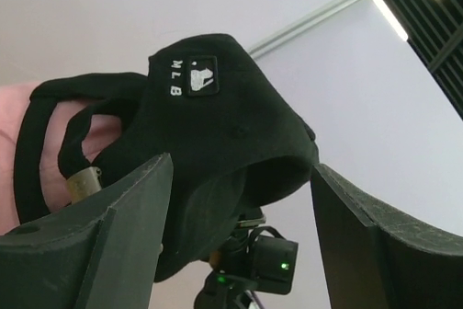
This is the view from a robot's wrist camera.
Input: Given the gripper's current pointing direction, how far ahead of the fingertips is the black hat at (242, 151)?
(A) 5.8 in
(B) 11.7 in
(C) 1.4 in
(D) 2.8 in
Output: (C)
